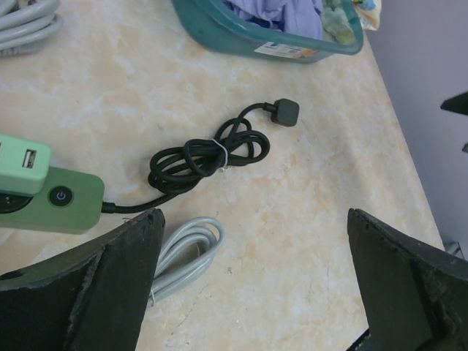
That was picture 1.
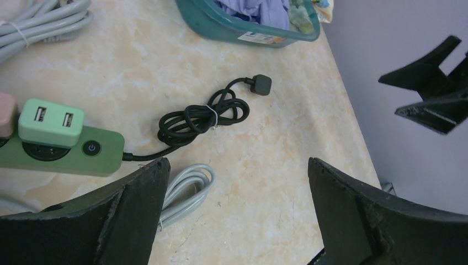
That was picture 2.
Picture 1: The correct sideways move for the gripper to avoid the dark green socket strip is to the right.
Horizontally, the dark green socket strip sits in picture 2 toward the left.
